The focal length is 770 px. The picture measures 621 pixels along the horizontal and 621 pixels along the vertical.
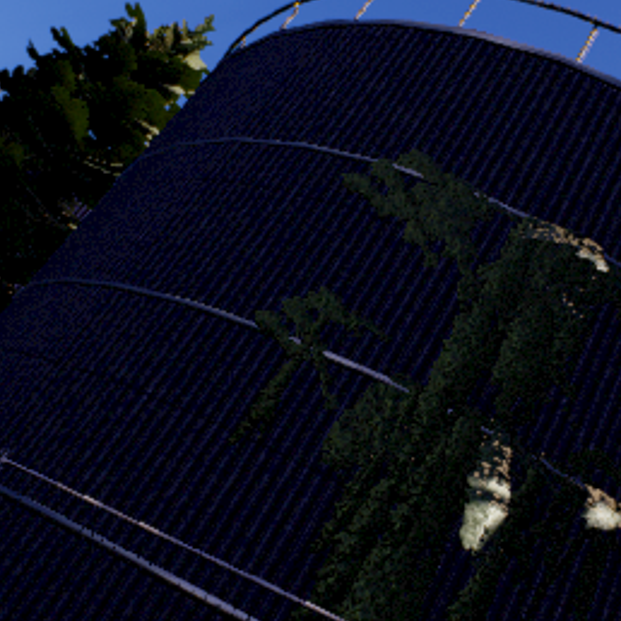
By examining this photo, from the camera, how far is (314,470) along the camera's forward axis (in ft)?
29.1

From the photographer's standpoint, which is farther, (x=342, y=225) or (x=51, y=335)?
(x=51, y=335)

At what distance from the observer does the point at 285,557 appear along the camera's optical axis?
843 centimetres

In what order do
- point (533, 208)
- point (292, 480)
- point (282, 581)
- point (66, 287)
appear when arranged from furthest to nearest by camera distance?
point (66, 287), point (533, 208), point (292, 480), point (282, 581)

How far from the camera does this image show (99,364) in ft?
35.0

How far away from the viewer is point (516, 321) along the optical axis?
9.56 m

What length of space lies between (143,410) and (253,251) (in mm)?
2632

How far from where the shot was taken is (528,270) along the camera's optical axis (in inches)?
390

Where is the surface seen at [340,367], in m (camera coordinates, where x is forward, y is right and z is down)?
(9.53, 0.42, 0.71)

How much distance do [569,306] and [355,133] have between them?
429cm

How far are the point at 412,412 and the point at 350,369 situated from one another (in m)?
0.96

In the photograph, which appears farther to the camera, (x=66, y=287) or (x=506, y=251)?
(x=66, y=287)

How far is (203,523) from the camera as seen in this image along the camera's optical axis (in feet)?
28.8

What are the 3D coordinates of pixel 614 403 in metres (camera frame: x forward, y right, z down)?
(9.31, 3.89, 1.18)

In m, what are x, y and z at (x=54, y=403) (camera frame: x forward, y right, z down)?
(10.56, -3.23, 1.22)

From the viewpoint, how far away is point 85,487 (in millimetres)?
9450

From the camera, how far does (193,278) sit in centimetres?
1100

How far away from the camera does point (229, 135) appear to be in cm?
1305

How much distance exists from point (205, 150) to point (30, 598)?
24.1ft

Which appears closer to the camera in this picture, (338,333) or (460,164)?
(338,333)

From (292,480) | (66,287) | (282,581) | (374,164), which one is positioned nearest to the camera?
(282,581)

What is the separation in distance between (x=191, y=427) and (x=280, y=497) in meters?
1.47

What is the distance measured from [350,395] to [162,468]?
233 cm
